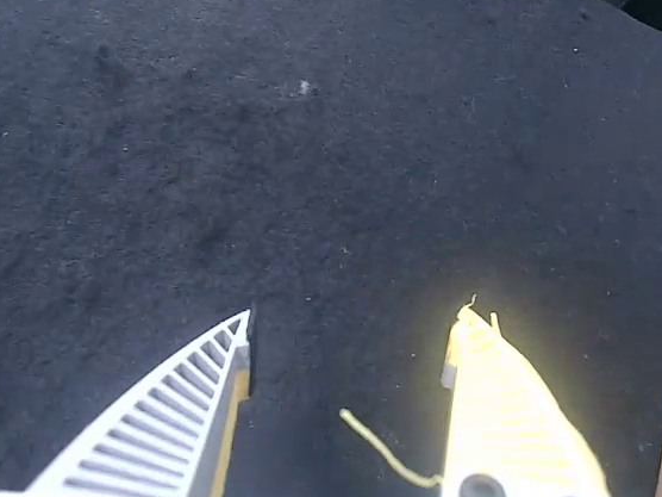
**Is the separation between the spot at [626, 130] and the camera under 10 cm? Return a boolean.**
false

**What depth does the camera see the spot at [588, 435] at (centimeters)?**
19.1 cm

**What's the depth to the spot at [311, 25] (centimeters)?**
27.7 cm

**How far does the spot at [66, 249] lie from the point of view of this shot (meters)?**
0.187 m

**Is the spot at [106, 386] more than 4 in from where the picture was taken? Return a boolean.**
true

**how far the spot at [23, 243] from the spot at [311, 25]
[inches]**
6.8 in

